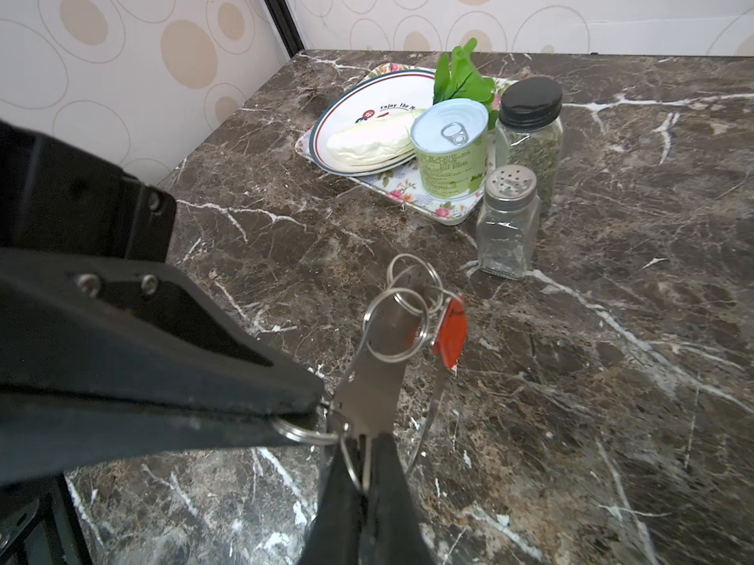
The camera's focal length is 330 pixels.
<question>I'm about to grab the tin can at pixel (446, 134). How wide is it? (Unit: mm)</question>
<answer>Approximately 64mm.</answer>
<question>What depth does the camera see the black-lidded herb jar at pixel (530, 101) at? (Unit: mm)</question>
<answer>Approximately 239mm.</answer>
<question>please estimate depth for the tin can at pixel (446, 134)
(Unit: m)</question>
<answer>Approximately 0.316m.</answer>
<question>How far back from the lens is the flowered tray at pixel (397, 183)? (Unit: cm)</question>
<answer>Approximately 39.0cm.</answer>
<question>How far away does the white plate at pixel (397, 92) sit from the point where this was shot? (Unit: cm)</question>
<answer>Approximately 47.1cm.</answer>
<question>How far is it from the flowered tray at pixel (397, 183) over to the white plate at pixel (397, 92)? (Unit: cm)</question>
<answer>Approximately 16.5cm.</answer>
